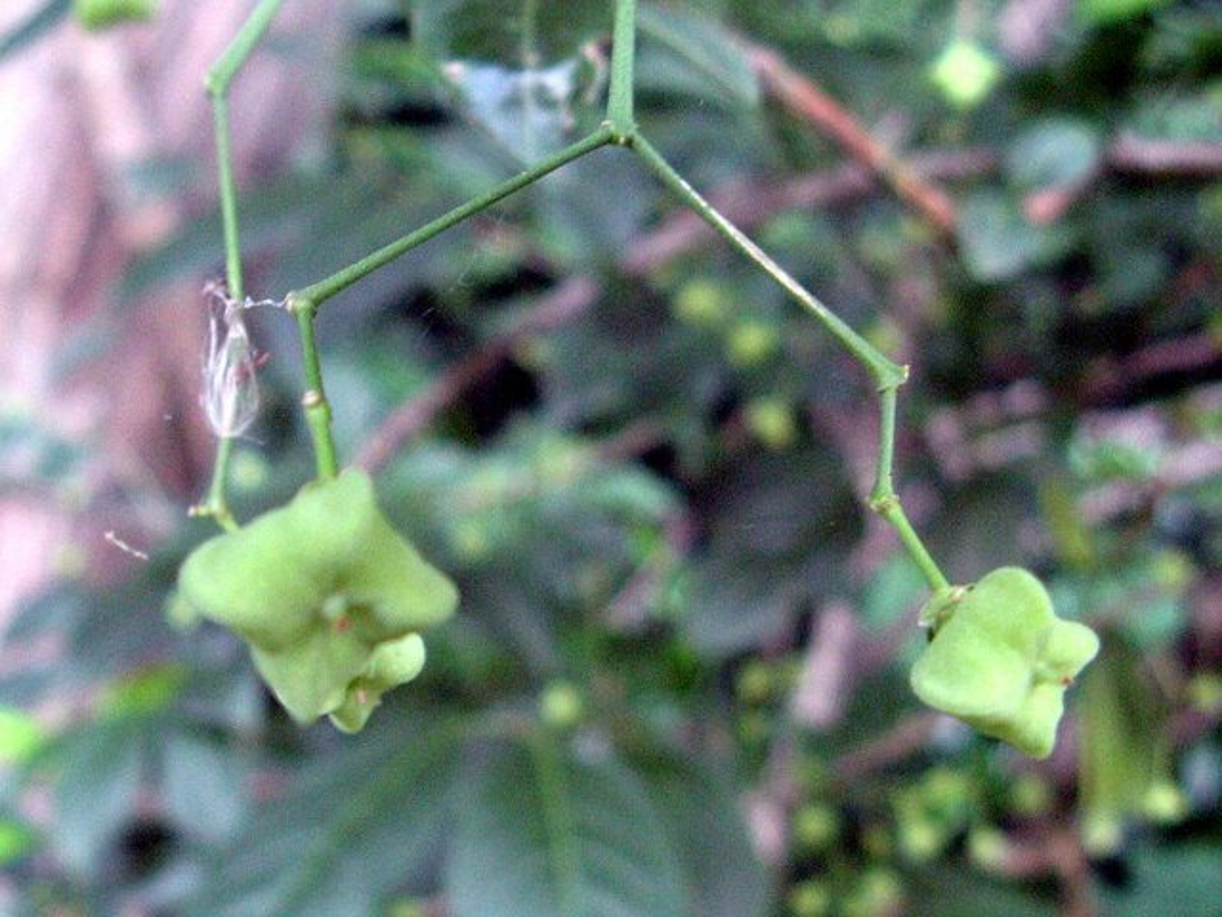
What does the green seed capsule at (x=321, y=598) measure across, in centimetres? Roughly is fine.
Approximately 1 centimetre.
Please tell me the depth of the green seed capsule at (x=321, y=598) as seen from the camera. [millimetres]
Approximately 97 millimetres.
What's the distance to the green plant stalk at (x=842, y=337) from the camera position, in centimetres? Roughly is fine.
Approximately 10 centimetres.
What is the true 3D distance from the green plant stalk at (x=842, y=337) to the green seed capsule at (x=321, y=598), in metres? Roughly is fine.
Approximately 0.03 metres.
